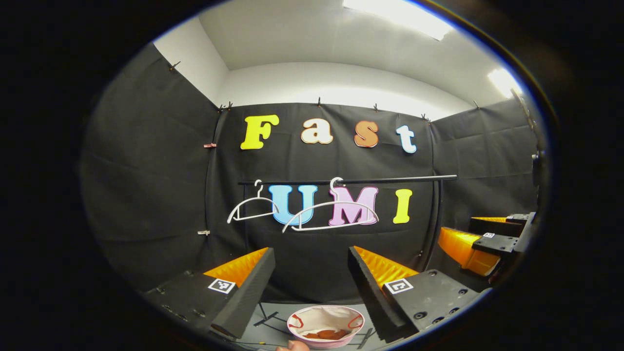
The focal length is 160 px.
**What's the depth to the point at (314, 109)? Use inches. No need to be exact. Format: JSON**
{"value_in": 45}

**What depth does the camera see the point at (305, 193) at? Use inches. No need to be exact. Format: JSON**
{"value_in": 41}

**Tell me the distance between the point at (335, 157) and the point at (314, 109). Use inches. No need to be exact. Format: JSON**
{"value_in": 19}

